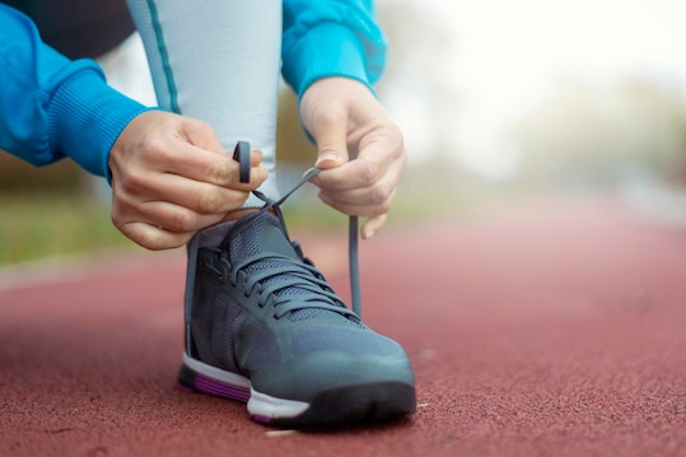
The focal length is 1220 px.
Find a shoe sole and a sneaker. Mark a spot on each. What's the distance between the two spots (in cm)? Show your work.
Shoe sole: pixel (298, 410), depth ~ 81.8 cm
Sneaker: pixel (284, 334), depth ~ 85.8 cm
Offset across the image ~ 5.0 cm
Depth offset = 85.8 - 81.8 = 4.0 cm
Straight-line distance = sqrt(offset across the image**2 + depth offset**2) = sqrt(5.0**2 + 4.0**2) = 6.4 cm
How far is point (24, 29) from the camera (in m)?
0.91
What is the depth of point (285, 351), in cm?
84.6
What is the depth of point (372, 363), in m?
0.82
